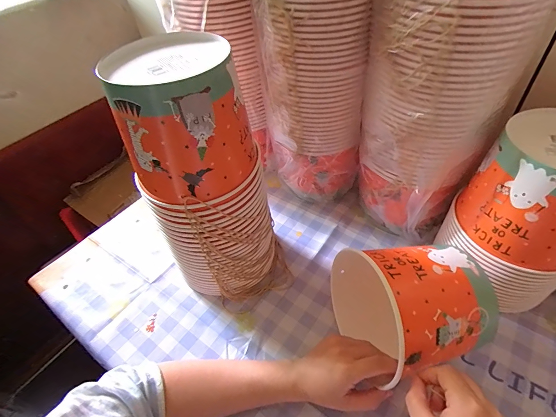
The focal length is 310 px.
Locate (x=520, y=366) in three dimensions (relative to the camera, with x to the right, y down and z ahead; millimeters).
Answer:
(312, 204, 403)

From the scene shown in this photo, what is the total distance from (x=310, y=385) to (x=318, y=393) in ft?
0.038

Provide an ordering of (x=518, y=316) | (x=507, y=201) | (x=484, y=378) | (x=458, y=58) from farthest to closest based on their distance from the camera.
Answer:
(x=518, y=316), (x=484, y=378), (x=507, y=201), (x=458, y=58)

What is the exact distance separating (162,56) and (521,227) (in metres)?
0.447

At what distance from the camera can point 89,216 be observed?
1016mm

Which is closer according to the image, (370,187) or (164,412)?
(164,412)

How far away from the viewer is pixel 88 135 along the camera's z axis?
897mm

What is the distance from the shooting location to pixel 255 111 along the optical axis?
0.555 m

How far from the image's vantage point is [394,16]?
0.328m

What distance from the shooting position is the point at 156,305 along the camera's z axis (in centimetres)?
50.1

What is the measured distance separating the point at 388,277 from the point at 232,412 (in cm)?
24.5

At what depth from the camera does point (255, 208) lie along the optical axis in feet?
1.369

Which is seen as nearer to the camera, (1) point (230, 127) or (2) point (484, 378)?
(1) point (230, 127)

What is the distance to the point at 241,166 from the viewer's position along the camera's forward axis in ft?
1.199

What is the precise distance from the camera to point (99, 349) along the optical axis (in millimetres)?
455

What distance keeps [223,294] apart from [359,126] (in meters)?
0.335

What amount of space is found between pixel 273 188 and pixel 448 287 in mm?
408

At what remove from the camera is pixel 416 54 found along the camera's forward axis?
331mm

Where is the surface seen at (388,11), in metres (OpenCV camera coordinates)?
(0.118, -0.210, 0.334)

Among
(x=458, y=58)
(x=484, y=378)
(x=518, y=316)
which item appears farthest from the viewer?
(x=518, y=316)

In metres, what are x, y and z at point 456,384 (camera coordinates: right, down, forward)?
(0.151, 0.149, 0.265)

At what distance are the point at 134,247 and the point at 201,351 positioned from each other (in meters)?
0.255
